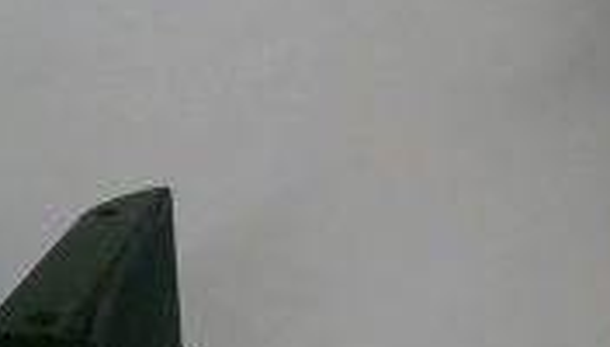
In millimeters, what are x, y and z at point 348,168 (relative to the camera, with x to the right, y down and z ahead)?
(13, -1, 216)

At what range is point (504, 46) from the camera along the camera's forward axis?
27.2 centimetres

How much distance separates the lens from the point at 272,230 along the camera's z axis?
0.195 m

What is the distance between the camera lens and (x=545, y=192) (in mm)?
236

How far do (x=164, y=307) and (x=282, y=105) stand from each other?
124mm

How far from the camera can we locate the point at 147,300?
0.093 metres

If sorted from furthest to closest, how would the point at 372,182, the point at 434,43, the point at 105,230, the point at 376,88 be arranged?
the point at 434,43, the point at 376,88, the point at 372,182, the point at 105,230

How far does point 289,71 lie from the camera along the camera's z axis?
231 millimetres

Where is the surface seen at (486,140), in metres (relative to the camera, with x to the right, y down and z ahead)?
(0.059, -0.010, 0.242)

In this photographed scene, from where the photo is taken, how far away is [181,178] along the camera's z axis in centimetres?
19.6

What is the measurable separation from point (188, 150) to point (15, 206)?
4.6 cm

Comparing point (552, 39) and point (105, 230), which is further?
point (552, 39)

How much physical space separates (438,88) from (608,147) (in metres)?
0.066

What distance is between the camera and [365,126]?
8.97 inches

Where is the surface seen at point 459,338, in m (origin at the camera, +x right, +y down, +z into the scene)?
(0.041, 0.043, 0.194)

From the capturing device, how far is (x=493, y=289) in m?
0.207

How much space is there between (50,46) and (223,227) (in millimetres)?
69

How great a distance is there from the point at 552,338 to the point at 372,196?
0.064 m

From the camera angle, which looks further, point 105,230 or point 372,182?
point 372,182

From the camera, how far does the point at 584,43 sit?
0.291 meters

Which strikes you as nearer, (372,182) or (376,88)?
(372,182)

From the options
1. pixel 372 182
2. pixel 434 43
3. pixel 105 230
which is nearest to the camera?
pixel 105 230

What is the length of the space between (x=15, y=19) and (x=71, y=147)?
4.4cm
